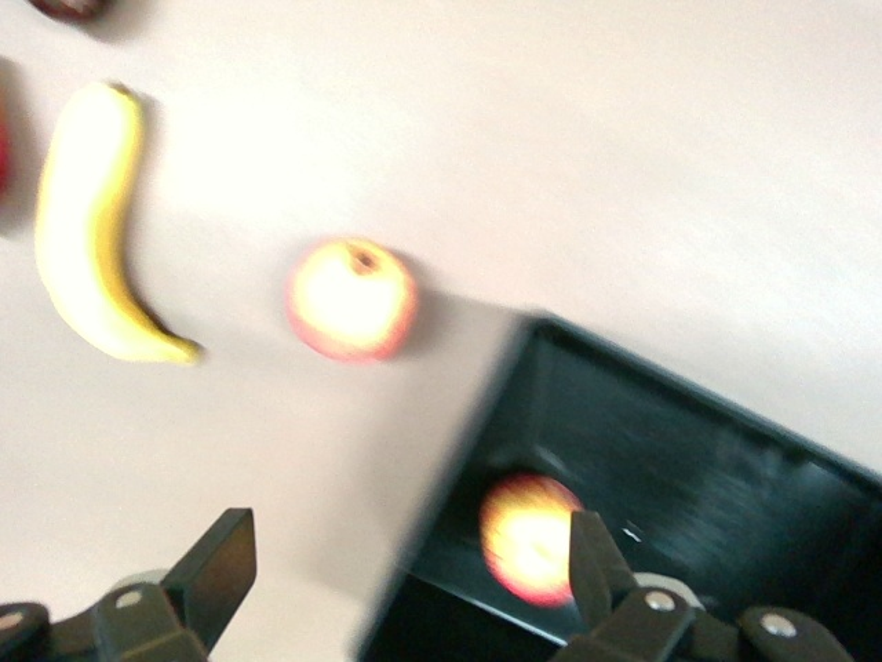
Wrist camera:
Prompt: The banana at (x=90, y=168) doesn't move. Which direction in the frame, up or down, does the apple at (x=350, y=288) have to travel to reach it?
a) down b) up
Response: b) up

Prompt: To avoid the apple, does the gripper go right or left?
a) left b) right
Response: b) right

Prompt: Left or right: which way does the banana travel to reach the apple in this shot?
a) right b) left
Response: a) right

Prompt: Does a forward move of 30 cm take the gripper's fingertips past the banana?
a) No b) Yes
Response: b) Yes

